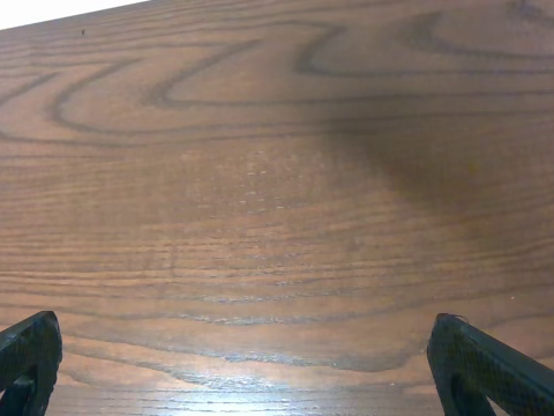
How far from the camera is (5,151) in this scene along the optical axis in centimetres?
34.2

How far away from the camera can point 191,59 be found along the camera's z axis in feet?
1.098

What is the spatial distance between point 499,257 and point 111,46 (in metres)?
0.375

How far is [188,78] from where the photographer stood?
331mm

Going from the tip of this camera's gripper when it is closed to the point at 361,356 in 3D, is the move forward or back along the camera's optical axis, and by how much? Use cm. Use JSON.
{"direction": "forward", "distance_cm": 17.5}

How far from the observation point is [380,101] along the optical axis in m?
0.305

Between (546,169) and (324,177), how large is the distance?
6.05 inches

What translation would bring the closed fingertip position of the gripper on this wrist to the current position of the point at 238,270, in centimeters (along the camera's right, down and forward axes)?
(-2.2, 1.5, 19.7)

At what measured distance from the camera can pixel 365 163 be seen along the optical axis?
0.297m

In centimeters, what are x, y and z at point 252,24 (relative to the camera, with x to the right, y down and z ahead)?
(-2.3, -16.4, 33.3)

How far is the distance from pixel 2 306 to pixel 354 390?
30.3 cm

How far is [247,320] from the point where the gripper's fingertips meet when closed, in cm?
19.6

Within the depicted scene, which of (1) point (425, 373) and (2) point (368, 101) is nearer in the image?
(1) point (425, 373)

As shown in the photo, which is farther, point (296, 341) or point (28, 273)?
point (28, 273)

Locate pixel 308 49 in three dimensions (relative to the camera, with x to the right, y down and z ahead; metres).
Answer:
(0.027, -0.135, 0.322)

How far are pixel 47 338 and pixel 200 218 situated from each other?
220 mm

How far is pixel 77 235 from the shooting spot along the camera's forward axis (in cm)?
31.5

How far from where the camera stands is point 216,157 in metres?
0.313

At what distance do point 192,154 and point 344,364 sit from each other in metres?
0.203

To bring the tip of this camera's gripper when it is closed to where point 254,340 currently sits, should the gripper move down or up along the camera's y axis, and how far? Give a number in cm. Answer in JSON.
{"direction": "down", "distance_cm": 6.4}

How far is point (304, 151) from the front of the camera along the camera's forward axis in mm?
304

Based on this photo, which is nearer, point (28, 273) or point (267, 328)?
point (267, 328)

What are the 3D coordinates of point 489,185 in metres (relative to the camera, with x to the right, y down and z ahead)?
(0.152, -0.016, 0.282)

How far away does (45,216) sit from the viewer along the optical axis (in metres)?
0.322

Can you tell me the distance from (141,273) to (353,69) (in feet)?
0.794
